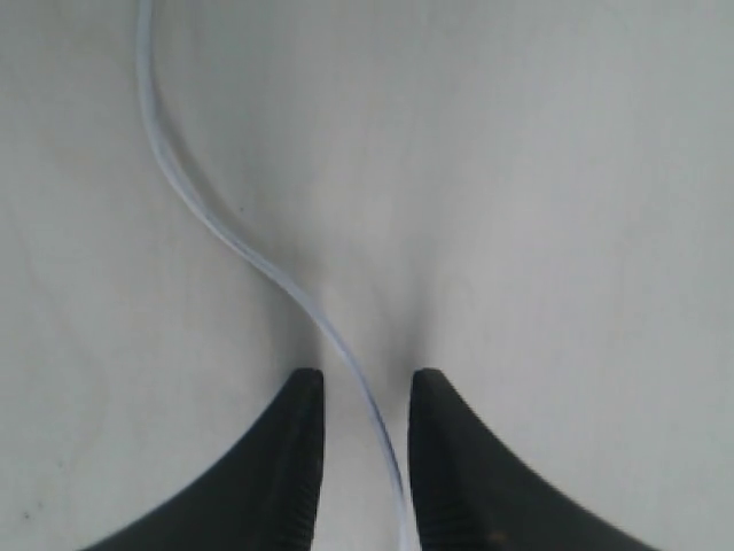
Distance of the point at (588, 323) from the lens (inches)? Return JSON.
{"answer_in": 5.5}
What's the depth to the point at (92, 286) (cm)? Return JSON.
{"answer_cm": 11.1}
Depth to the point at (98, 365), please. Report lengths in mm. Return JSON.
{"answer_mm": 114}
